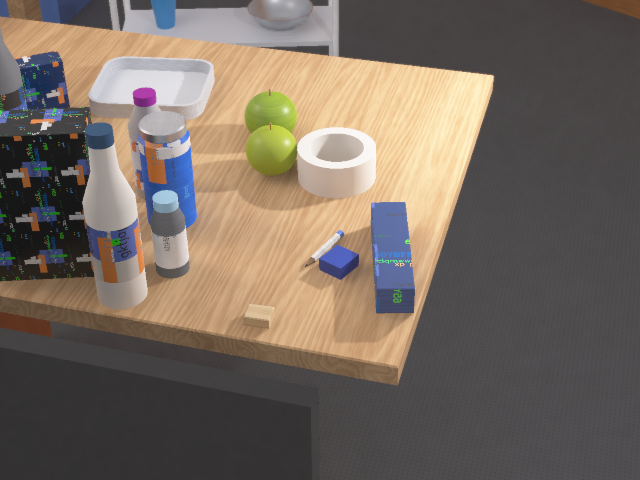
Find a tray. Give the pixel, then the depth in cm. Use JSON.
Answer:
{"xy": [162, 74], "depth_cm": 179.8}

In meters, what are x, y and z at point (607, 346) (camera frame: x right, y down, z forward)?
(0.632, 0.234, 2.429)

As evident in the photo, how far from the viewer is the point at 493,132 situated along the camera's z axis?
3.175m

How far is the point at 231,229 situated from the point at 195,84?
404 millimetres

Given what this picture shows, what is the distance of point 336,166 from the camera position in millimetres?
1484

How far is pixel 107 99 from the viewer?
1732 millimetres

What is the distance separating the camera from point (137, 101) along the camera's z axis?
4.699 feet

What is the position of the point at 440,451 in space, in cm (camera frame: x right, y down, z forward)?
(23.8, 41.8, 218.4)

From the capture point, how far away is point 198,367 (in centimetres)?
80.1

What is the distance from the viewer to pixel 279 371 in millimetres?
2374

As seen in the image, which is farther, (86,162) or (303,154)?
(303,154)

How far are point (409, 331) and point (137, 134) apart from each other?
0.452 m

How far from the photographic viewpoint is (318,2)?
391.2 centimetres

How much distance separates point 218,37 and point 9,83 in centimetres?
153.3

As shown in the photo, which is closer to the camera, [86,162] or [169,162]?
[86,162]

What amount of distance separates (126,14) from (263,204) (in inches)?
71.45

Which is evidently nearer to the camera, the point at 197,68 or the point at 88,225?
the point at 88,225

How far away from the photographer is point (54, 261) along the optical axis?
4.441ft
